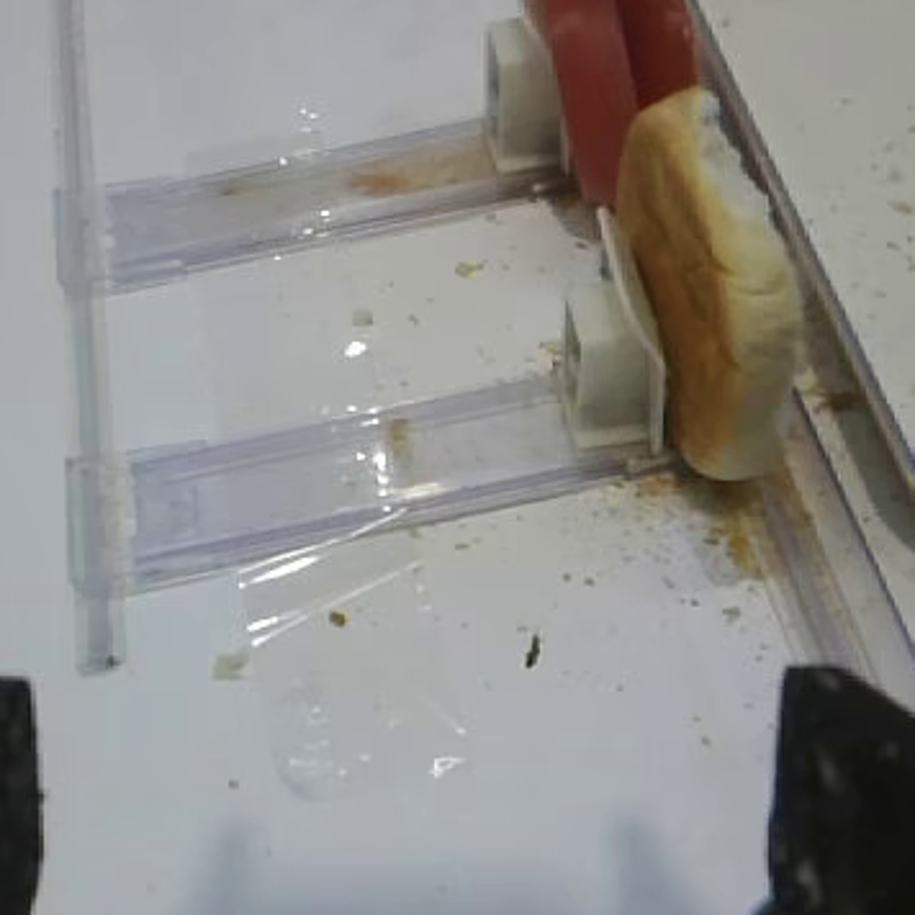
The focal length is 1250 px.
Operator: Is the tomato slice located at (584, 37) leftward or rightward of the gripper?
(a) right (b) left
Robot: (a) right
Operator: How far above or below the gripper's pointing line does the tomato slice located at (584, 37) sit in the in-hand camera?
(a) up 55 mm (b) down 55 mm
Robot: (a) up 55 mm
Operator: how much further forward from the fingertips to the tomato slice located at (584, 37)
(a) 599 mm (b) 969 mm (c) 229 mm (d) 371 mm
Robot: (c) 229 mm
